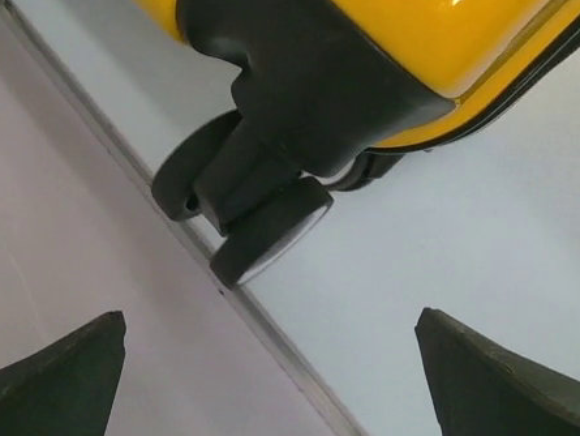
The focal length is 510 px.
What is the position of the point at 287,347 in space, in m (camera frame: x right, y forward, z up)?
(-0.002, 0.411, -0.104)

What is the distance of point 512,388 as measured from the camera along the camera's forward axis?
0.081 meters

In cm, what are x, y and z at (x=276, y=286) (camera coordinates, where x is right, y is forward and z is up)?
(-1.1, 40.0, -5.3)

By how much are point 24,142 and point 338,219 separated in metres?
0.240

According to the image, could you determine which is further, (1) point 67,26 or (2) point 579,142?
(1) point 67,26

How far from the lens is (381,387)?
0.387m

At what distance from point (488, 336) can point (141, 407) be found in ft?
0.759

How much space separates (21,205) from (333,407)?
27.9 cm

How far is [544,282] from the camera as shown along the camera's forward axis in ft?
1.069

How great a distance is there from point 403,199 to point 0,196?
0.269 metres

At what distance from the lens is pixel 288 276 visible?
39.3 centimetres

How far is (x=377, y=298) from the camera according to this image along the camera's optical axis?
0.371 metres

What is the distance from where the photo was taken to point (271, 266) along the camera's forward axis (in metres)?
0.397

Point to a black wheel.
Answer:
(267, 231)

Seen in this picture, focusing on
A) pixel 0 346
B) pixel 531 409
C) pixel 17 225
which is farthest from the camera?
pixel 17 225

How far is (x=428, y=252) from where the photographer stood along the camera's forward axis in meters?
0.349

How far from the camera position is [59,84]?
17.00 inches

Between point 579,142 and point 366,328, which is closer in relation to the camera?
point 579,142
